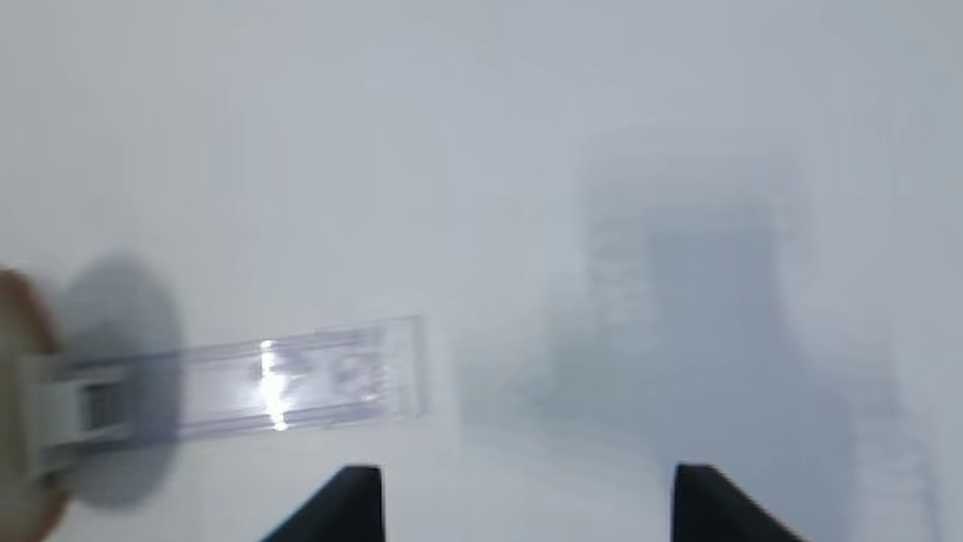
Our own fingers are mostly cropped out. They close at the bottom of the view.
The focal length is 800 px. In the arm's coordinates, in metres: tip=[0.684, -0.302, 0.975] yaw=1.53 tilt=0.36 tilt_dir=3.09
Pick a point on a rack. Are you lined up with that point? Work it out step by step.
Rack: pixel (293, 379)
Going straight down, the gripper lands at: (520, 409)
Error right in the picture ≈ -0.085 m
Error up in the picture ≈ 0.011 m
Picture right, in the arm's axes = (cos(yaw), sin(yaw)) = (cos(1.53), sin(1.53)) = (0.041, 0.999)
Picture up, in the arm's axes = (-sin(yaw), cos(yaw)) = (-0.999, 0.041)
Move = error right · picture right + error up · picture up = -0.085 · (0.041, 0.999) + 0.011 · (-0.999, 0.041) = (-0.014, -0.084) m
New position = tip + move = (0.684, -0.302) + (-0.014, -0.084) = (0.670, -0.386) m
Distance to move = √((-0.014)² + (-0.084)²) = 0.085 m
Lined up (within 0.02 m)? 0.085 ≥ 0.02, so no
